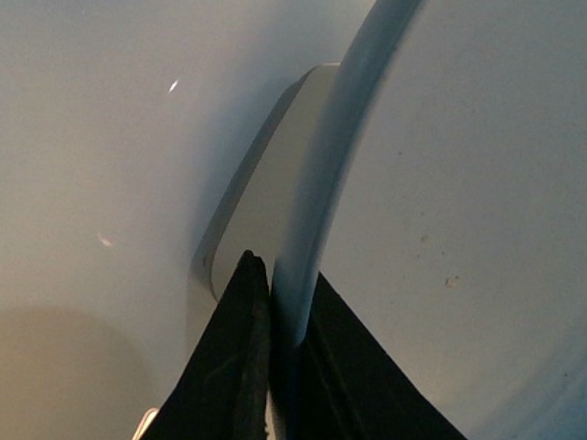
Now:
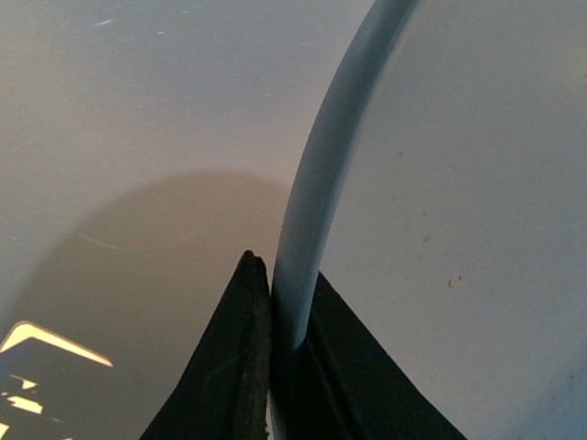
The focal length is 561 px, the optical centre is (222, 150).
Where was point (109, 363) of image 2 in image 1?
out of view
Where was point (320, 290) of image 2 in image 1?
on the gripper
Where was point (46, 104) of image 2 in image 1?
out of view
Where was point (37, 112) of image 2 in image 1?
out of view
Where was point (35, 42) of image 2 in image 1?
out of view
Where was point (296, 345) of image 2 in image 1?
on the gripper
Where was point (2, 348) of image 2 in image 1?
out of view
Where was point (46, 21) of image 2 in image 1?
out of view
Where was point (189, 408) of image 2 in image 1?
on the gripper
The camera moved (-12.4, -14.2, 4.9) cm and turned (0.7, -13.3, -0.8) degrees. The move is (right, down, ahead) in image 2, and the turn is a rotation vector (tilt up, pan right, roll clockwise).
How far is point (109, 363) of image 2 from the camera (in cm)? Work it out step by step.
Match in image 1: out of view, so can't triangulate
Estimated depth ≈ 27.3 cm
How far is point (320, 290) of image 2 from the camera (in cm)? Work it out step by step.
Match in image 1: it moves with the camera, so can't triangulate
Estimated depth ≈ 8.4 cm
